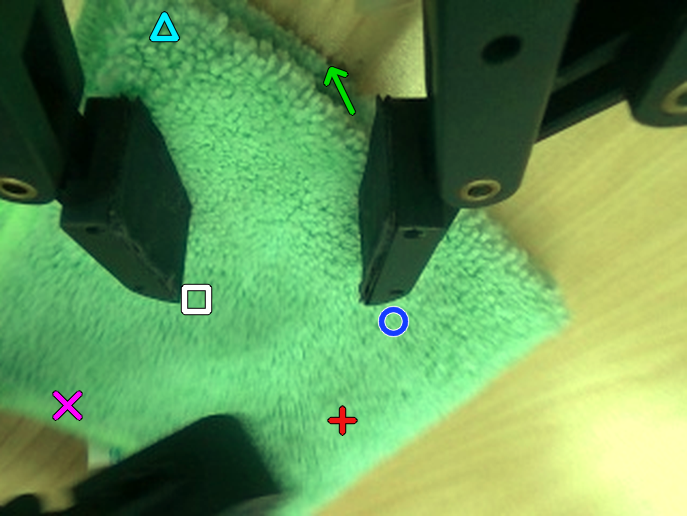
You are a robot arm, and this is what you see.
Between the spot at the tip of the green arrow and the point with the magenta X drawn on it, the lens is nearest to the spot at the tip of the green arrow.
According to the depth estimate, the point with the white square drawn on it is 11.3 centimeters from the camera.
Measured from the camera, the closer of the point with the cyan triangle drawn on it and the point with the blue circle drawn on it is the point with the cyan triangle drawn on it.
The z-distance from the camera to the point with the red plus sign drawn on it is 12.7 centimeters.
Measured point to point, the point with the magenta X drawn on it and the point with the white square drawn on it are 7.1 centimeters apart.
